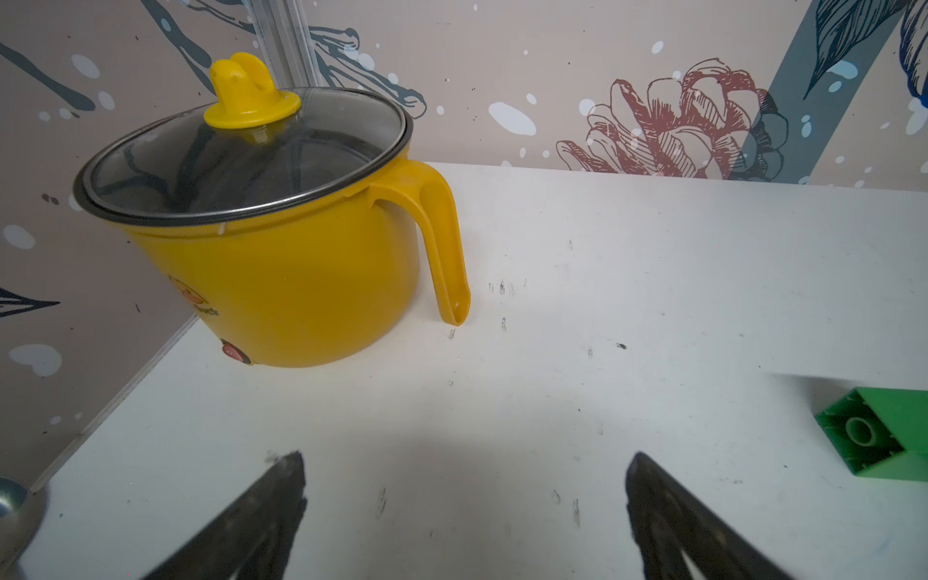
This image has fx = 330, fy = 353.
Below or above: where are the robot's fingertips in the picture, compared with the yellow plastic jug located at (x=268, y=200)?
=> Below.
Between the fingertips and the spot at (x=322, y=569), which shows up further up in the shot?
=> The fingertips.
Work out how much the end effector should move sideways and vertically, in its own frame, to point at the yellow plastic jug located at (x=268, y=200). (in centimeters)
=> 8.3cm left / 5.5cm up.
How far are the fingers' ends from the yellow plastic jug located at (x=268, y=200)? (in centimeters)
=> 12.6cm.
